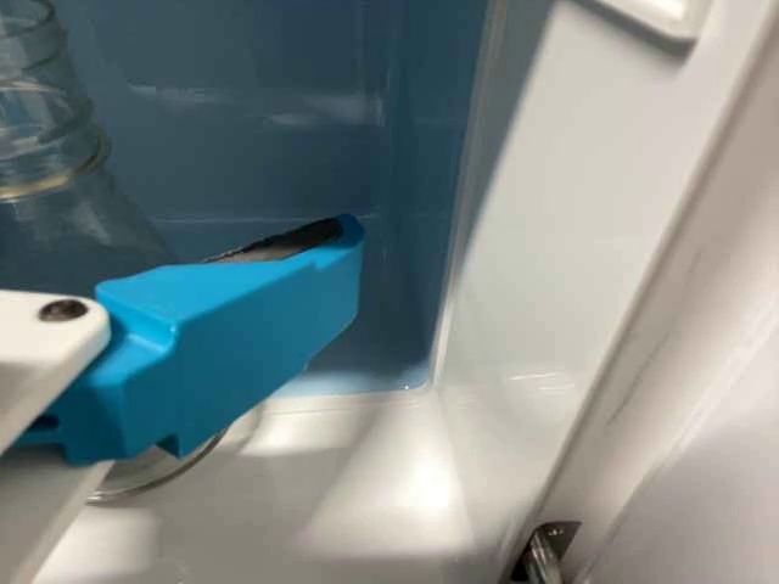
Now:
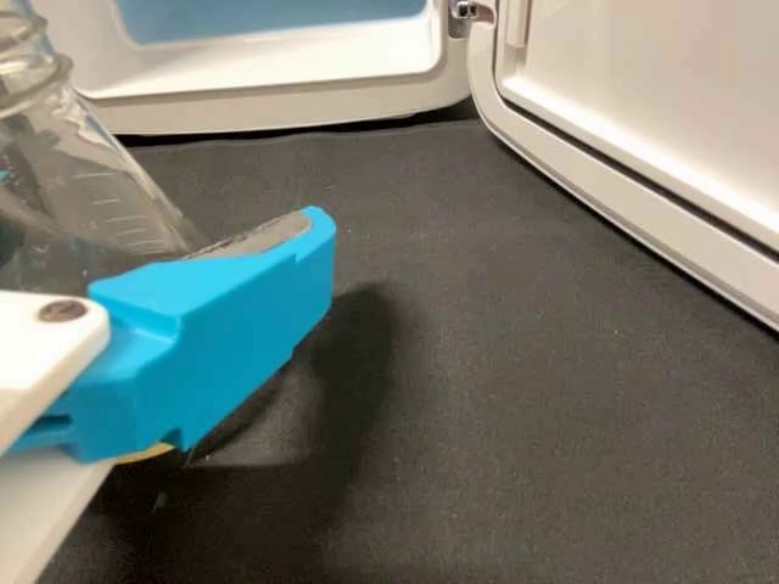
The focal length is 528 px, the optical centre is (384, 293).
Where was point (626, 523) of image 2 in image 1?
out of view
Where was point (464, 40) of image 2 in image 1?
out of view
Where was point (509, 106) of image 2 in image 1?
out of view
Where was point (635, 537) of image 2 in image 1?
out of view
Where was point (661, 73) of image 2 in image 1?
out of view
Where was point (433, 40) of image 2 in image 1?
[467, 529]
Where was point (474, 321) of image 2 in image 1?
out of view
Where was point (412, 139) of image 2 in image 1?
out of view
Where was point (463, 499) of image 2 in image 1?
out of view
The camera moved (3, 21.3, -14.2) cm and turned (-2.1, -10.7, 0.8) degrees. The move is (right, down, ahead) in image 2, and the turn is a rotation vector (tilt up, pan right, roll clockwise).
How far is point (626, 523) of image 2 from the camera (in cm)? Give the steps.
Match in image 1: out of view, so can't triangulate
Estimated depth ≈ 13.8 cm
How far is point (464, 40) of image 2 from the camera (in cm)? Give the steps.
Match in image 1: out of view, so can't triangulate
Estimated depth ≈ 28.4 cm
